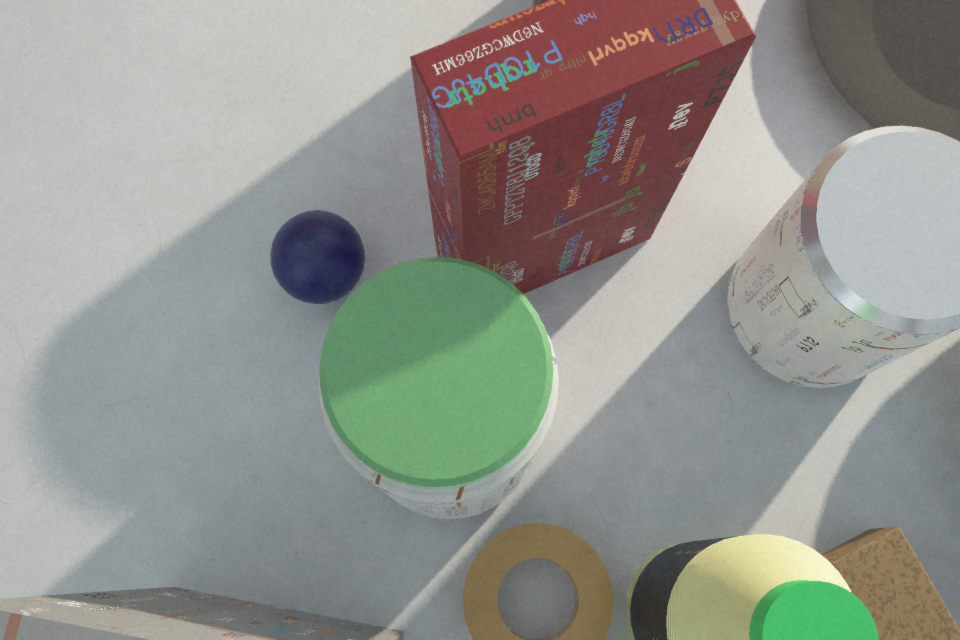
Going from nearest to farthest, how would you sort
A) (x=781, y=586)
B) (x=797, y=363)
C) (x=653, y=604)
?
(x=781, y=586) → (x=653, y=604) → (x=797, y=363)

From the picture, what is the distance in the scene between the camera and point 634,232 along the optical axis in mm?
421

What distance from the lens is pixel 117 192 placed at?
45.1cm

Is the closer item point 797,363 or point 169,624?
point 169,624

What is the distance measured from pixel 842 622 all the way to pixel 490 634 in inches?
6.45

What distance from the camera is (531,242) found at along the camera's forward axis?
1.208ft

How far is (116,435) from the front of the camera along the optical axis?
42.4cm

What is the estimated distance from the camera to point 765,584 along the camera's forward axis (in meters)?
0.28

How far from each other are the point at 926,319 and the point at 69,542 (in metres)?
0.34

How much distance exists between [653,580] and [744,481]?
0.08 m

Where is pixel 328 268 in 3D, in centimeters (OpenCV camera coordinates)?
(-6.2, -2.1, 40.5)

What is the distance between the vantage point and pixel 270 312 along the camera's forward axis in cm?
43.7

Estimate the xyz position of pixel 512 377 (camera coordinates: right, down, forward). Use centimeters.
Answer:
(0.9, 1.7, 28.6)

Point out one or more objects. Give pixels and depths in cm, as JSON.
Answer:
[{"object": "can", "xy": [855, 261], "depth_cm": 32.8}, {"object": "box", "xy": [569, 127], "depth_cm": 27.8}]

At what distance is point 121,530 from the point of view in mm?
415

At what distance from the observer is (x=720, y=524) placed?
16.37 inches

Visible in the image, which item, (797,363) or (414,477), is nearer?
(414,477)

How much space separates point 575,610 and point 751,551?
4.63 inches
